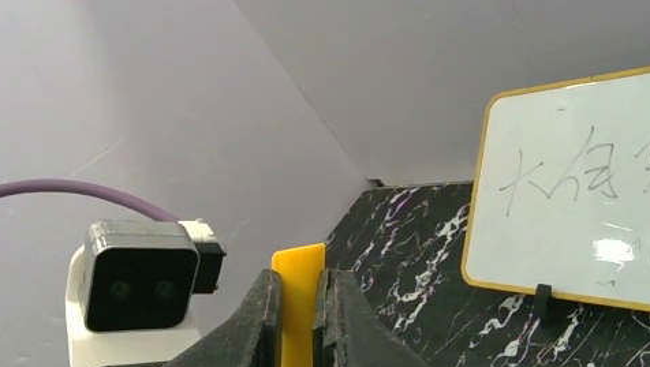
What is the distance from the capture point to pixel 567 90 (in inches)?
22.58

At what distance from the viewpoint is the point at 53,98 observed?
2.468 feet

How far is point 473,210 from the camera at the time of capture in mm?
632

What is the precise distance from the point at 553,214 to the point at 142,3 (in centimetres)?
60.7

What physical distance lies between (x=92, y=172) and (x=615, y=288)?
0.625m

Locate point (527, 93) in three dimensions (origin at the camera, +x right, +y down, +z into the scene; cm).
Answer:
(21.0, -9.3, 61.4)

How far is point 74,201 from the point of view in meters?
0.758

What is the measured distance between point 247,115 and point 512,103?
0.427 m

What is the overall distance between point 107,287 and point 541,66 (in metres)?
0.571

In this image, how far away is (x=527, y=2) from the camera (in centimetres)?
62.5

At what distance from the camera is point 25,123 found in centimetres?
73.1

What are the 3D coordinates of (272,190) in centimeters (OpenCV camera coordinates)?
(-8.1, 1.2, 93.1)

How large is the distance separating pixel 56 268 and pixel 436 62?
543 millimetres

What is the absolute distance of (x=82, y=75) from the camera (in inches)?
30.50

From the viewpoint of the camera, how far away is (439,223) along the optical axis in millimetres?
789

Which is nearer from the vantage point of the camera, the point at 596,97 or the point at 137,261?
the point at 137,261

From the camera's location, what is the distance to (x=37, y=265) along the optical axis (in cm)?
72.8

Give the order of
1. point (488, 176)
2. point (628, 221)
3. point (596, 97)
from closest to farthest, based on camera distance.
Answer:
point (628, 221) < point (596, 97) < point (488, 176)

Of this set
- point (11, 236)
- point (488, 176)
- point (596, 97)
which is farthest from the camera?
point (11, 236)

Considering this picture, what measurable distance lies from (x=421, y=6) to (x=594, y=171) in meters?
0.301

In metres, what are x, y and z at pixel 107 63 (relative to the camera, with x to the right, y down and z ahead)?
(-0.287, -0.158, 0.795)

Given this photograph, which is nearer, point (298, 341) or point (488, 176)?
point (298, 341)

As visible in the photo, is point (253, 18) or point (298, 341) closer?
point (298, 341)
